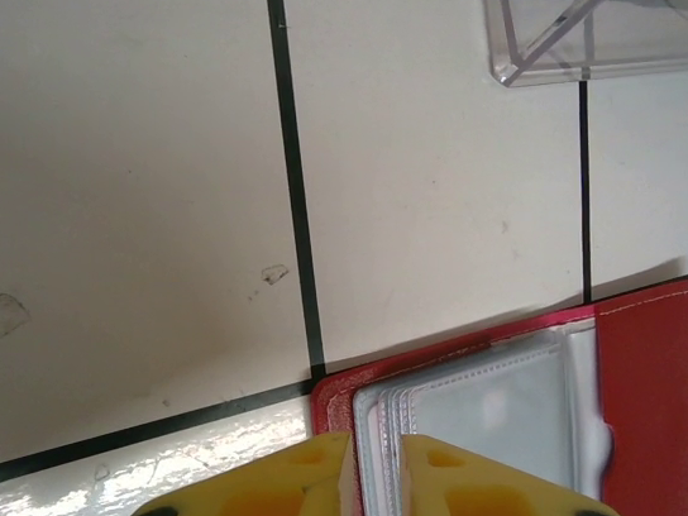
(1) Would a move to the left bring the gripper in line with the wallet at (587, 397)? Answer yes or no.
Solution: no
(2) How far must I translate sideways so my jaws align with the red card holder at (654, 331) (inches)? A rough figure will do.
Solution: right: 4 in
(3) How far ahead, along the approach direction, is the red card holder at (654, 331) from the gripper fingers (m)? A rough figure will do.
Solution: 0.08 m
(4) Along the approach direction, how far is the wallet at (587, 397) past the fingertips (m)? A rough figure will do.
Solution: 0.06 m
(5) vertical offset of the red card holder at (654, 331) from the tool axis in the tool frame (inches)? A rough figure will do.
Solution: down: 1 in
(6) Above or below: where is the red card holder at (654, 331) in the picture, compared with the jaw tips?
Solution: above
